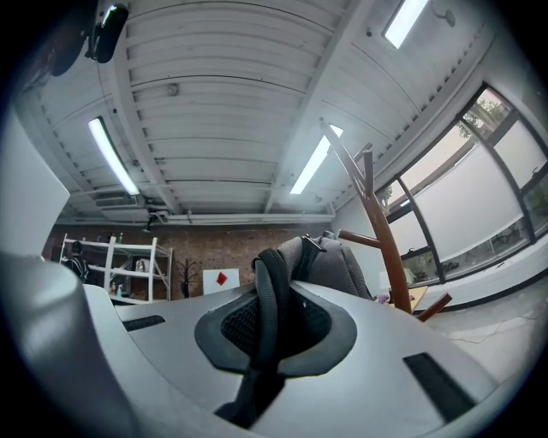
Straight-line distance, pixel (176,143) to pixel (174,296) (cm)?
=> Approx. 253 cm.
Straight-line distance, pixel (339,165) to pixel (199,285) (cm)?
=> Approx. 335 cm.
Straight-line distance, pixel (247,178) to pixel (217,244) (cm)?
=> Approx. 145 cm.
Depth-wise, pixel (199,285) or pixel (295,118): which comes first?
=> Pixel (295,118).
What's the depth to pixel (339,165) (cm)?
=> Approx. 208 cm.
